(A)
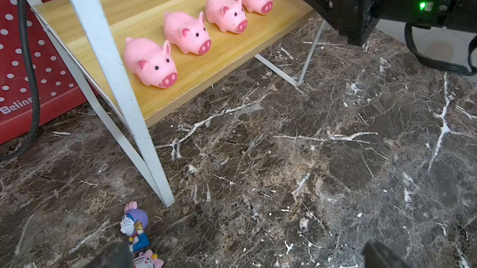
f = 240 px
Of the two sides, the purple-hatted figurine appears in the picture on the left.
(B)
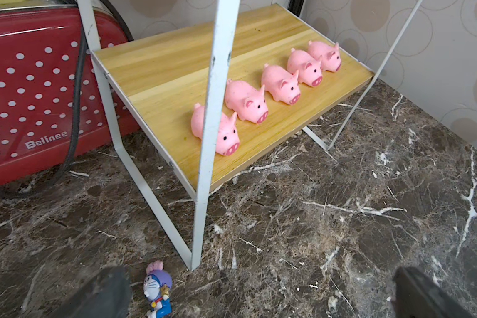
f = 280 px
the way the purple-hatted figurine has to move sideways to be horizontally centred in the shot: right.
